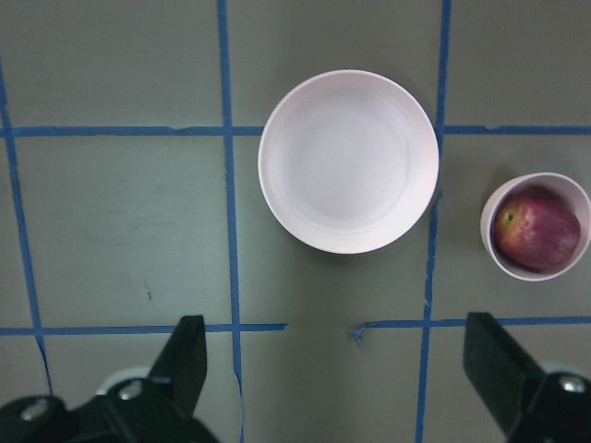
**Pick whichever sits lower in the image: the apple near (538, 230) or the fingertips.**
The fingertips are lower in the image.

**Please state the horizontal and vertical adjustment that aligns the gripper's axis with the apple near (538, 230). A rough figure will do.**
It's 23 cm right and 3 cm down in the gripper's frame.

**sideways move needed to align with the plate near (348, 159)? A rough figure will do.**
From here, 3 cm right.

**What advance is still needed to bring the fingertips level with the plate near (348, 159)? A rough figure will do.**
About 35 cm along the axis.

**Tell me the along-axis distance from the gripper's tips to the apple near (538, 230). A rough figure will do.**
30 cm along the approach axis.

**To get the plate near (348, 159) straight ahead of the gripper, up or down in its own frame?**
In the gripper's frame, the vertical direction toward the plate near (348, 159) is up.

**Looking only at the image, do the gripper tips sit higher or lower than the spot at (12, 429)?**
The gripper tips are higher in the image.

